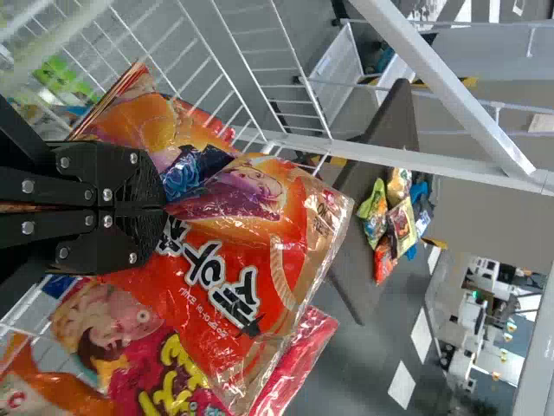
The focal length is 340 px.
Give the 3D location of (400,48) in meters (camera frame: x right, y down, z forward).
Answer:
(0.091, -0.120, 0.257)

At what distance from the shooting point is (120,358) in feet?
0.915

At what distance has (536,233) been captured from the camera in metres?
1.763

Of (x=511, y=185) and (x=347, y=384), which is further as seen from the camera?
(x=347, y=384)

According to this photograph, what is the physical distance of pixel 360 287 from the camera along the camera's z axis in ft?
4.413

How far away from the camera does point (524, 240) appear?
1.837 m

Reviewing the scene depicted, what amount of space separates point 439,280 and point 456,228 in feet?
13.718

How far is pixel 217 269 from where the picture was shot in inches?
7.05

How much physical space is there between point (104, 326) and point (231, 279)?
177 mm

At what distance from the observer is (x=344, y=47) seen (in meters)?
2.086

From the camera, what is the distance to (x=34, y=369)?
0.934 ft

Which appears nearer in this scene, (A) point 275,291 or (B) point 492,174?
(A) point 275,291

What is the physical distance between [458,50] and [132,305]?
2415mm

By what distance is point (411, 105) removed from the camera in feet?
4.367

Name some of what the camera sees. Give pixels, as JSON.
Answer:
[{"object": "bag", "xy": [286, 217]}]

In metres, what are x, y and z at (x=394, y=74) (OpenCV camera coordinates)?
(0.593, -0.692, 1.777)

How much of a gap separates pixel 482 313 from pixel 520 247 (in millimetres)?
6699

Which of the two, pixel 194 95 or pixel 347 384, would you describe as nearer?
pixel 194 95
